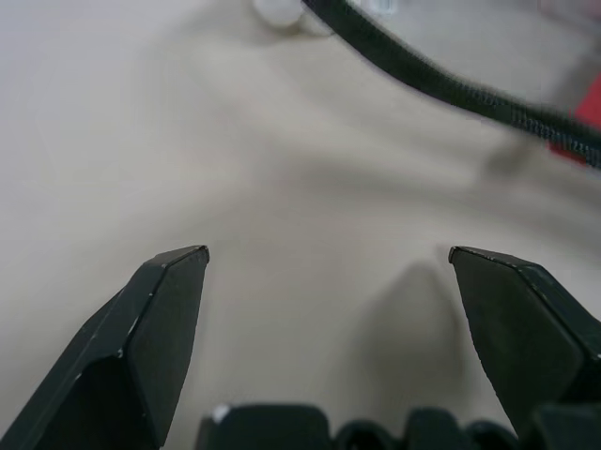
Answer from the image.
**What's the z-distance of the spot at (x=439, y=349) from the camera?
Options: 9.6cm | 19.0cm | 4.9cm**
9.6cm

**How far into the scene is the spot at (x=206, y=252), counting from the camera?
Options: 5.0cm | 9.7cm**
9.7cm

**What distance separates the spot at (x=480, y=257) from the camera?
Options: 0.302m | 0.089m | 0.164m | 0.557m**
0.089m

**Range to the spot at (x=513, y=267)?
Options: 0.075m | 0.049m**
0.075m

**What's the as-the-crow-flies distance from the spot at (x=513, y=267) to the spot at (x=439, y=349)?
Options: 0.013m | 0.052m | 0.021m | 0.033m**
0.033m

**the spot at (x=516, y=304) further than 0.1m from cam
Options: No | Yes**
No

